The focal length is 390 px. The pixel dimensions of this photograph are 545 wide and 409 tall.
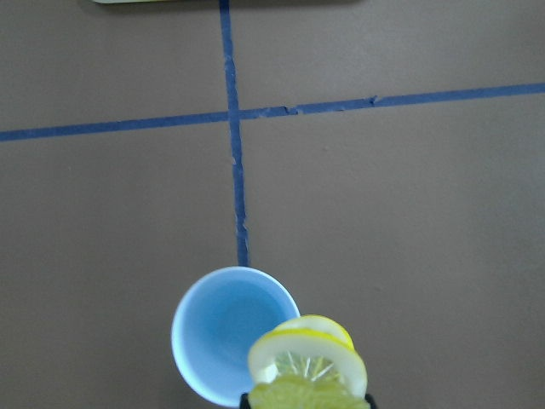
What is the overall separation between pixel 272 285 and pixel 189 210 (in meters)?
0.123

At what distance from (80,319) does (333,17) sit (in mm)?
359

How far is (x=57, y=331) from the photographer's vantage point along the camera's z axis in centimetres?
31.6

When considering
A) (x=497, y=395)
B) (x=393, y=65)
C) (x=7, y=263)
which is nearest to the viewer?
(x=497, y=395)

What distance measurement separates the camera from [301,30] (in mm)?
387

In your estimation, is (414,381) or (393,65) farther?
(393,65)

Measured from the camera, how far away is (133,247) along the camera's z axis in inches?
13.11

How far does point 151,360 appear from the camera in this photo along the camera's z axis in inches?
12.15

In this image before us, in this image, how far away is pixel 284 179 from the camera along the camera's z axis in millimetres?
346

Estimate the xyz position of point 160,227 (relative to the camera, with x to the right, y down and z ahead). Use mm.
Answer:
(-97, 21, 337)

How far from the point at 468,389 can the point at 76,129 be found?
397 mm

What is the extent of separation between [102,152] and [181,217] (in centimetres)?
9.8

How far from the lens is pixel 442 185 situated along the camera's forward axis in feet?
1.120

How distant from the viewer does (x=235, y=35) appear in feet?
1.269

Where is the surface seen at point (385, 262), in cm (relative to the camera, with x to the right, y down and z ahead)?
(9.2, 4.8, 32.5)

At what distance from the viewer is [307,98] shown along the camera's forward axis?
367 millimetres

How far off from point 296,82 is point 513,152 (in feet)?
0.671

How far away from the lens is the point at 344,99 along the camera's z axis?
36.6 centimetres

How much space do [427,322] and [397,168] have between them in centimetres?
13.1

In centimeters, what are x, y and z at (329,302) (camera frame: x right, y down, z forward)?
(4.5, 8.0, 31.7)

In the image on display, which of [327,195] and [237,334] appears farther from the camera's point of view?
[327,195]

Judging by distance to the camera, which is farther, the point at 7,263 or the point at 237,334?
the point at 7,263

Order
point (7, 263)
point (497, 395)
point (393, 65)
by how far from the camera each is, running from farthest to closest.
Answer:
point (393, 65) → point (7, 263) → point (497, 395)
